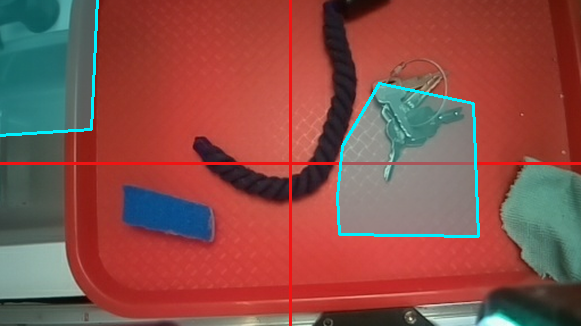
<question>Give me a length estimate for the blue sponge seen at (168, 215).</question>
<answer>roughly 7.2 cm</answer>
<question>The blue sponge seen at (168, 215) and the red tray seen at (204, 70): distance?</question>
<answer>roughly 12.1 cm</answer>
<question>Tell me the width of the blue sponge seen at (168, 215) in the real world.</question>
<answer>roughly 2.8 cm</answer>
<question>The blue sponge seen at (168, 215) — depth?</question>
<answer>roughly 28.0 cm</answer>
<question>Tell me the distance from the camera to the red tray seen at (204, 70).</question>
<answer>roughly 30.2 cm</answer>
